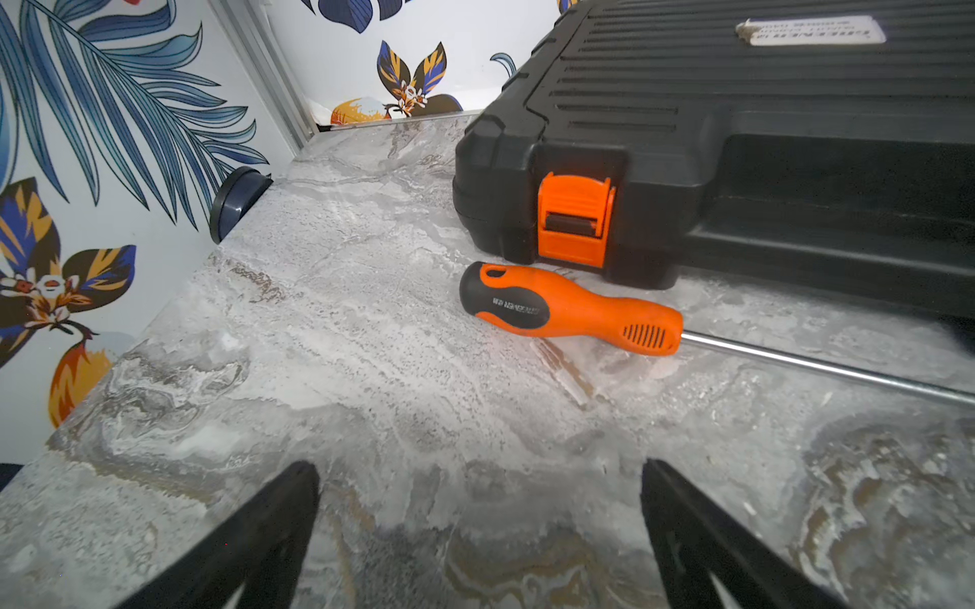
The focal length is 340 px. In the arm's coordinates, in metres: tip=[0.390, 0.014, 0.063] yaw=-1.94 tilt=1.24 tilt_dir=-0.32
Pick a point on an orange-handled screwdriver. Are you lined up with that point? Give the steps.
Orange-handled screwdriver: pixel (570, 310)
Going straight down, the gripper lands at: (499, 527)
Gap right in the picture ≈ 0.040 m
Gap up in the picture ≈ 0.078 m
Picture right, in the arm's axes = (cos(yaw), sin(yaw)) = (cos(-1.94), sin(-1.94)) = (-0.361, -0.933)
Picture up, in the arm's axes = (-sin(yaw), cos(yaw)) = (0.933, -0.361)
Move = gap right · picture right + gap up · picture up = 0.040 · (-0.361, -0.933) + 0.078 · (0.933, -0.361) = (0.058, -0.065) m
Goal = tip + move = (0.390, 0.014) + (0.058, -0.065) = (0.448, -0.051) m
Distance to move = √(0.058² + (-0.065)²) = 0.087 m
Lined up (within 0.02 m)? 0.087 ≥ 0.02, so no
